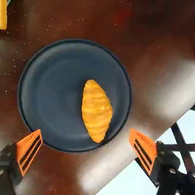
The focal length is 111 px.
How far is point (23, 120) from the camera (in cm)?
25.2
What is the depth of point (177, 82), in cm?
27.6
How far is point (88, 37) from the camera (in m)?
0.243
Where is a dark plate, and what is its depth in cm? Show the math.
Location: (49, 87)
Edges: (17, 95), (130, 95)
Size in pixels = 130 - 17 = 113 px
Physical size ~ 25.6 cm
Depth = focal length * physical size / size in pixels = 111 * 25.6 / 113 = 25.1 cm
